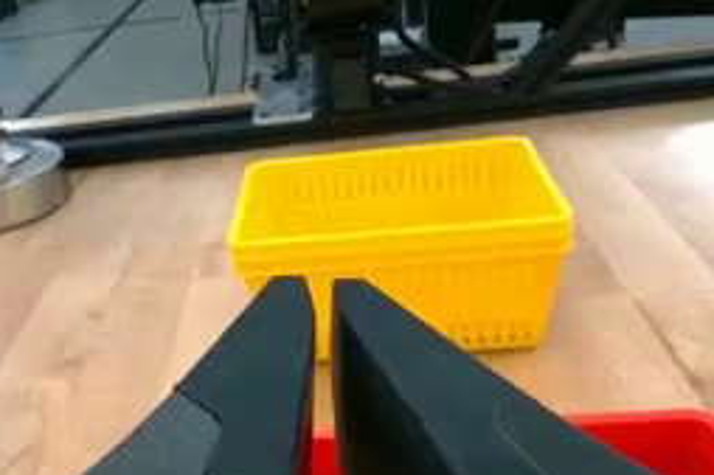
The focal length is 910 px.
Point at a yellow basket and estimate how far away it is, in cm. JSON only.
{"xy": [406, 195], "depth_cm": 51.7}
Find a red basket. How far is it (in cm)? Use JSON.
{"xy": [681, 442], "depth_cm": 25.4}
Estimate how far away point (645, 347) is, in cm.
41.4
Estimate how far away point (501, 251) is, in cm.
40.5
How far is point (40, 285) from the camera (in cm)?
57.4
